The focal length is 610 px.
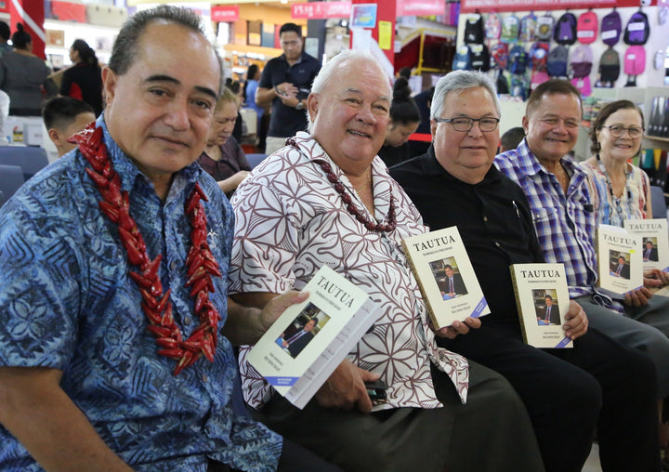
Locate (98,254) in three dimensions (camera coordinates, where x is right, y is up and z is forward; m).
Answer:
(-0.45, -0.03, 1.18)

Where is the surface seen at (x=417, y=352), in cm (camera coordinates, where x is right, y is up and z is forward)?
(26, -37, 194)

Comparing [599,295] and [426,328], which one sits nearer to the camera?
[426,328]

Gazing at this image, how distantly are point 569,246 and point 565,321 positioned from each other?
66cm

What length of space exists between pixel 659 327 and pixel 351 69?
2.02 metres

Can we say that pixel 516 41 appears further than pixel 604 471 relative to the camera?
Yes

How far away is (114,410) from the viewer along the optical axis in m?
1.21

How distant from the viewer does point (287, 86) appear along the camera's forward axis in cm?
565

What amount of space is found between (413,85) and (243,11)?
9623 mm

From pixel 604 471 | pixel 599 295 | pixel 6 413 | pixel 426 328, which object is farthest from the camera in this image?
pixel 599 295

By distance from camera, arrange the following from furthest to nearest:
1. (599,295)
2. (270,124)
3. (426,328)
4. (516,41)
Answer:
(516,41) → (270,124) → (599,295) → (426,328)

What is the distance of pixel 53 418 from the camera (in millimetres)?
1076

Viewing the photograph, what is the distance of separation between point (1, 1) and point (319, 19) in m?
7.44

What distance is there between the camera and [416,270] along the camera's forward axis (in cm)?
199

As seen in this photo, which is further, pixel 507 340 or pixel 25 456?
pixel 507 340

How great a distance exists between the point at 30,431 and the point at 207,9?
59.9ft

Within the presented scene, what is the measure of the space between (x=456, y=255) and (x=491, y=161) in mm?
730

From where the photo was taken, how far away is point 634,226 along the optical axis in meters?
3.24

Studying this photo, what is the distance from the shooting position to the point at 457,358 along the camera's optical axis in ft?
6.89

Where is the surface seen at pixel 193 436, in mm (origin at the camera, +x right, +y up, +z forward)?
(-310, -441, 1343)

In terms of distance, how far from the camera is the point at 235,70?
1725 centimetres

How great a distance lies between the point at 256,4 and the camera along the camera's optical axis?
19.5 metres

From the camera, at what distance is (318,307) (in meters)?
1.47
